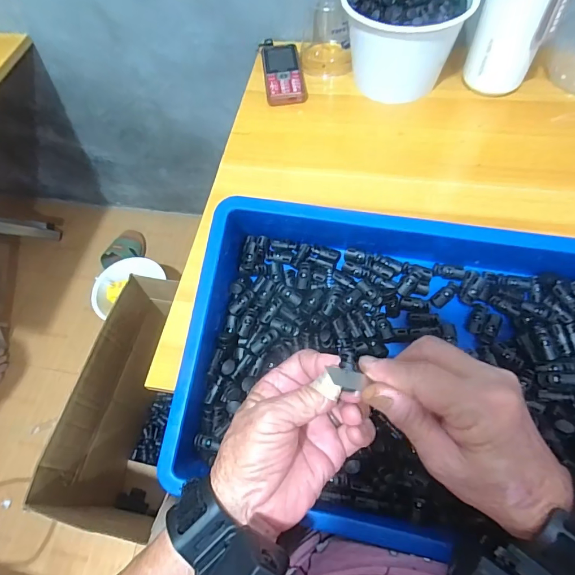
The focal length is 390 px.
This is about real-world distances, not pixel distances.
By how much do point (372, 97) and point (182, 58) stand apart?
37.2 cm

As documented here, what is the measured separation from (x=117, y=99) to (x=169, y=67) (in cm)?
16.4

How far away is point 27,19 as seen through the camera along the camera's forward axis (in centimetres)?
71.4

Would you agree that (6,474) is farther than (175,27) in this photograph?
Yes

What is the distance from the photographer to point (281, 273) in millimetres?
379

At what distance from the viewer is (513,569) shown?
23.5 centimetres

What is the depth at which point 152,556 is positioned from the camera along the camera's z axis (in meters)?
0.25

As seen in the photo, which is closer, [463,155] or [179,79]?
[463,155]

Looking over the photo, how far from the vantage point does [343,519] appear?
0.29m

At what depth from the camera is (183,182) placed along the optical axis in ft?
3.33

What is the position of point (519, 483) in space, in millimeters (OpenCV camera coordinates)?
(131, 111, 220)

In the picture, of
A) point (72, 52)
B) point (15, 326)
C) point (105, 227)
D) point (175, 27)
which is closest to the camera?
point (175, 27)

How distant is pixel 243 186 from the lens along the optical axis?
0.51 m

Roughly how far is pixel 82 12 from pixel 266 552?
2.840 feet

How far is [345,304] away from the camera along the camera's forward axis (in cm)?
35.0

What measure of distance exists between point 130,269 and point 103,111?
1.186ft

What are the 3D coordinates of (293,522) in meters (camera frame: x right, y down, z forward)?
(0.004, 0.153, 0.254)

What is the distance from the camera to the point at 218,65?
0.72m

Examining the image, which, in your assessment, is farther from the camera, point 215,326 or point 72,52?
point 72,52

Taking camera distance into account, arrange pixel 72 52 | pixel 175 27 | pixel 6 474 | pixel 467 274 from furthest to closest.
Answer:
1. pixel 6 474
2. pixel 72 52
3. pixel 175 27
4. pixel 467 274

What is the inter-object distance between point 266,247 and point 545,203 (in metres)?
0.35

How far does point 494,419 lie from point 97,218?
1.22m

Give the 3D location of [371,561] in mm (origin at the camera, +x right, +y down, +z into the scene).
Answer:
(58, 188, 268)
